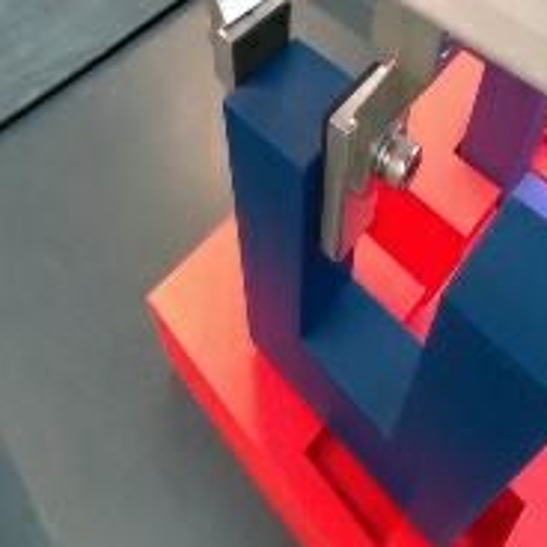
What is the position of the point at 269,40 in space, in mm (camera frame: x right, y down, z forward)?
(-1, -52, 139)

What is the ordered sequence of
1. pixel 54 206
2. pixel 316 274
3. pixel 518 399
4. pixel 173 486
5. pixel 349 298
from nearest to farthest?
pixel 518 399 < pixel 316 274 < pixel 349 298 < pixel 173 486 < pixel 54 206

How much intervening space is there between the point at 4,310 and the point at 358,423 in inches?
9.31

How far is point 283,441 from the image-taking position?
0.634ft

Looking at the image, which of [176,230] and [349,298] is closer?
[349,298]

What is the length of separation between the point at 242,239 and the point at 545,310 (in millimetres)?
99

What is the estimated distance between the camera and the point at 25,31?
36.9 centimetres

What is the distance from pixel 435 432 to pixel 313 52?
94mm

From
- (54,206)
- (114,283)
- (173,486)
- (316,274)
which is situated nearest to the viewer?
(316,274)

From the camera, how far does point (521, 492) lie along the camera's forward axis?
0.180 metres

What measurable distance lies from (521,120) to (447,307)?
0.158m

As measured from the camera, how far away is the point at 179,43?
0.406 m

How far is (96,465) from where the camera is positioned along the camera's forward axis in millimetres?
247

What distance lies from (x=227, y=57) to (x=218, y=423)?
15.2 cm

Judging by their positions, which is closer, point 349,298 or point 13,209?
point 349,298

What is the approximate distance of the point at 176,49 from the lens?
15.84 inches

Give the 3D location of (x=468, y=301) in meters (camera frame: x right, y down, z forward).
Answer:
(0.043, 0.005, 0.102)

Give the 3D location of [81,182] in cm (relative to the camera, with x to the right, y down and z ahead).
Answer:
(-13.9, -4.9, 33.7)

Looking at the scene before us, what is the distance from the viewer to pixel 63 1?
1.251ft

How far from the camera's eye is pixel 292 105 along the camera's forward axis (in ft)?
0.436

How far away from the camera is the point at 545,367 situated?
9.5 cm

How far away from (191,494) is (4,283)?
0.169 metres
